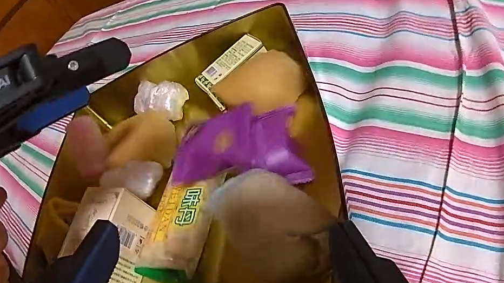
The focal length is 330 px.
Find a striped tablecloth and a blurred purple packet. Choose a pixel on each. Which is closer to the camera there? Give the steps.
Striped tablecloth: at (495, 133), depth ≈ 17.3 cm
Blurred purple packet: at (241, 143), depth ≈ 22.3 cm
Depths: 17.3 < 22.3
Answer: striped tablecloth
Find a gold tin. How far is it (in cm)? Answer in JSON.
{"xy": [279, 25], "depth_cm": 30.8}
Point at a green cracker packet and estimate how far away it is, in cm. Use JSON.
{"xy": [184, 226], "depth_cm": 22.6}
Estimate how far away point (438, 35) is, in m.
0.25
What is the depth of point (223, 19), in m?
0.44
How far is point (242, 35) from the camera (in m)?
0.33
